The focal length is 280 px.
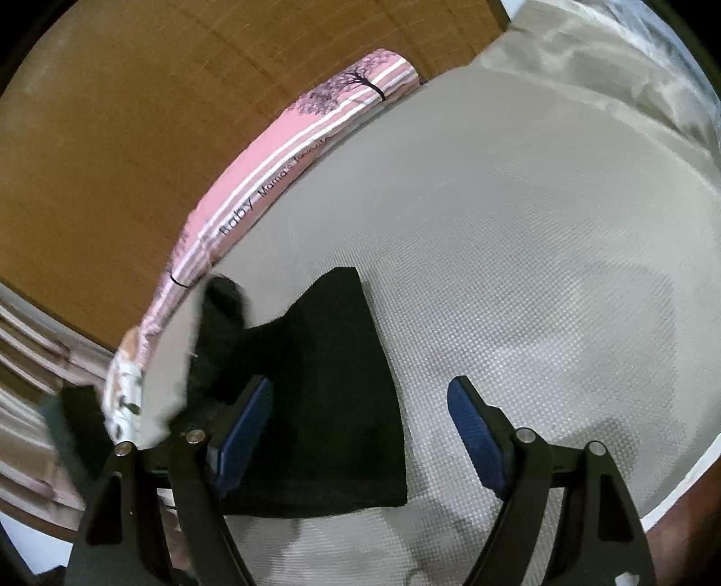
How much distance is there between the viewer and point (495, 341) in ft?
0.556

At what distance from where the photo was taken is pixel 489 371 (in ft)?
0.535

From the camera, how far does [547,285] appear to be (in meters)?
0.161

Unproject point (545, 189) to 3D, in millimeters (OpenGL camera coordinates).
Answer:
(162, 101, -186)

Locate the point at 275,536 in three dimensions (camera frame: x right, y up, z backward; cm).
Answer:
(-8.0, -21.9, -18.6)

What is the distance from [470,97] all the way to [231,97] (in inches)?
19.11

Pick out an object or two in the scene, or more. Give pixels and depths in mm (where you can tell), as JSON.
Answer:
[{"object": "pink striped pillow", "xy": [289, 180], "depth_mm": 466}, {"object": "floral pillow", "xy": [122, 383]}, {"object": "pants", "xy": [334, 388], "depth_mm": 213}, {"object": "wooden headboard", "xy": [135, 112]}]

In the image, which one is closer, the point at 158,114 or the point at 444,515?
the point at 444,515

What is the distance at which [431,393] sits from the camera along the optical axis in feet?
0.591

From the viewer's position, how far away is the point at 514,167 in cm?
21.5

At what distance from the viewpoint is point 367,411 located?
19.1 cm

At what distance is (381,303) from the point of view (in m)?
0.241

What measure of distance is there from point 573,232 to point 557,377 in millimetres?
110

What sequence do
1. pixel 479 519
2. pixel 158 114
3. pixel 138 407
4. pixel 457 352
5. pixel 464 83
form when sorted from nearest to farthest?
pixel 479 519 < pixel 457 352 < pixel 464 83 < pixel 158 114 < pixel 138 407

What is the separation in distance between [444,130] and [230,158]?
0.511 meters

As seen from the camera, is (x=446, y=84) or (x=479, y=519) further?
(x=446, y=84)

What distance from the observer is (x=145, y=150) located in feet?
1.457

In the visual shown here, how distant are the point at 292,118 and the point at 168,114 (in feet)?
1.051
